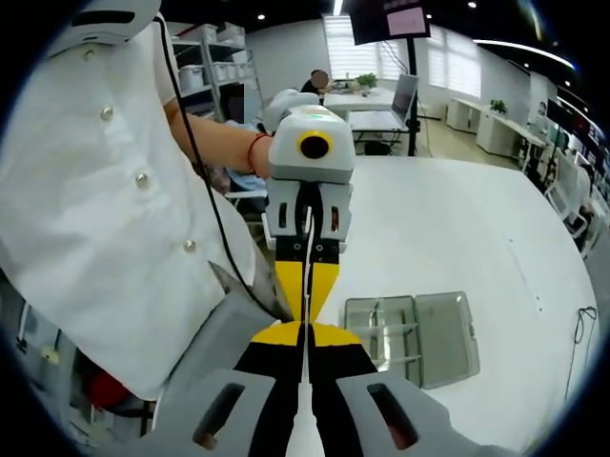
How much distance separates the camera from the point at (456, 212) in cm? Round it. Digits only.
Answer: 46
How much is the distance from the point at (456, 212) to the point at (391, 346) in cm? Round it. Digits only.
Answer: 42
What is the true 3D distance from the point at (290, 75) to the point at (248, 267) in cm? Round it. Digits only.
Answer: 452
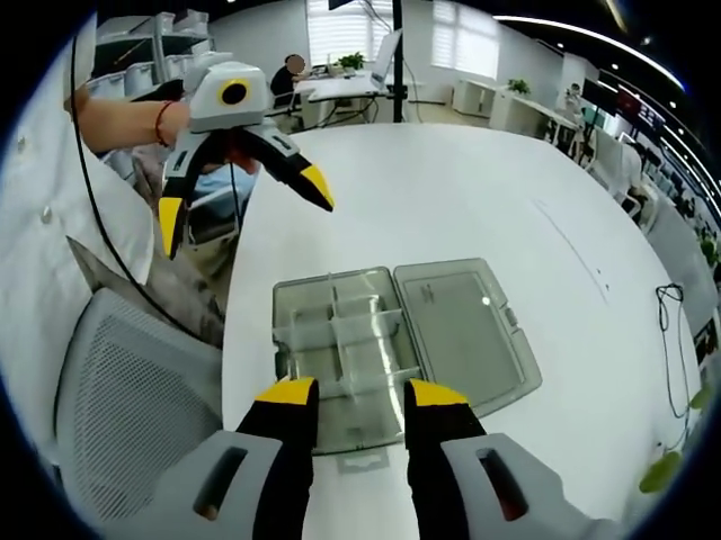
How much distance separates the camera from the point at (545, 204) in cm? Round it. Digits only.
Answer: 39
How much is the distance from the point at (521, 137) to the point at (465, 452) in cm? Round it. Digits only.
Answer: 109
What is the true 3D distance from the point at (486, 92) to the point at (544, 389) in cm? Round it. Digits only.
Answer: 493
